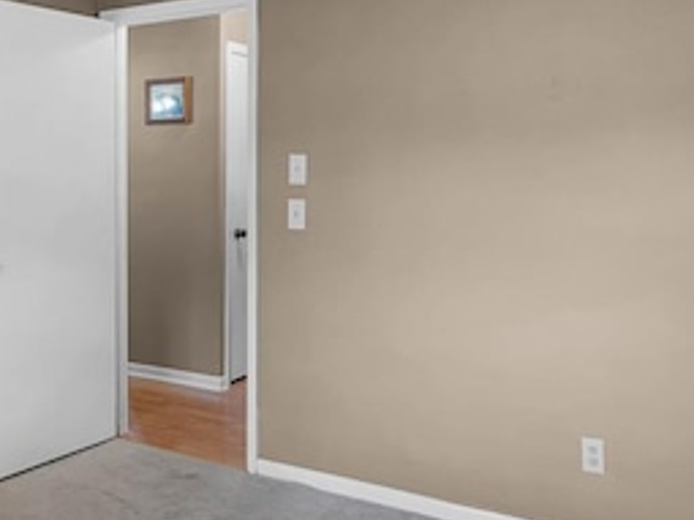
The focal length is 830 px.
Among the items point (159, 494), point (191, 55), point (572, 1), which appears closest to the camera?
point (572, 1)

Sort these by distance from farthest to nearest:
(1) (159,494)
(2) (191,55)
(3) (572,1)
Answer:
(2) (191,55), (1) (159,494), (3) (572,1)

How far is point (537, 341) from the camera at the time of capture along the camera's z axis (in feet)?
10.0

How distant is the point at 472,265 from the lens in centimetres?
314

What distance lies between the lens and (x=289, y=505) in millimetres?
3357

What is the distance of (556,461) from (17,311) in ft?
7.34

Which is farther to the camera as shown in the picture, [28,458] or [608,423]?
[28,458]

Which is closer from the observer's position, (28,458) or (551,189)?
(551,189)

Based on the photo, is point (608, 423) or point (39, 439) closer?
point (608, 423)

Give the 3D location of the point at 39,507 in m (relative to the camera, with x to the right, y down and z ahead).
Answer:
(-1.20, 0.95, 3.23)

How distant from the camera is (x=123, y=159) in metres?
4.03

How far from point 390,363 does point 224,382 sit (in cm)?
190

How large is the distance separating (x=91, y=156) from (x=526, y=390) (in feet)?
7.23

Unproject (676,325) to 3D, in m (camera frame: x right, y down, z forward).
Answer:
(1.05, 0.20, 2.83)

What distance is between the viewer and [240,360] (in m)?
5.16

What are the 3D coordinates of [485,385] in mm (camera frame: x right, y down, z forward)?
(492, 444, 3159)

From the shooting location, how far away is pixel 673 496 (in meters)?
2.89

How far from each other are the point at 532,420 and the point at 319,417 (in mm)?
880

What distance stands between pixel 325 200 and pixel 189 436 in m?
1.50

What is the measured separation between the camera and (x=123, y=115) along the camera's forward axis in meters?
3.99

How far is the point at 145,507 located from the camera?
327cm

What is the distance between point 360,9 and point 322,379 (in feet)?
4.96

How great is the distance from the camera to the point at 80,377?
385 cm
